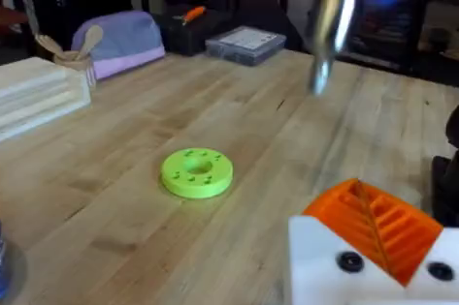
depth to the lime-green disc at pixel 198,168: 465mm.
grip width for the lime-green disc at pixel 198,168: 86mm.
